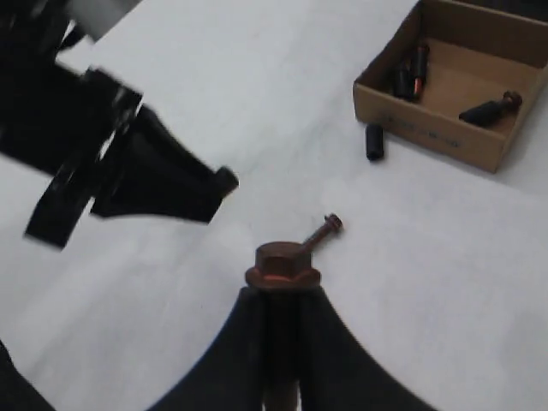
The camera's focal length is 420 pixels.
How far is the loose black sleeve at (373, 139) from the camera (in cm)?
44.2
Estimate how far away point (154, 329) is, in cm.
38.8
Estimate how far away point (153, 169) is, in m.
0.26
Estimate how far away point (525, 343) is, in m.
0.32
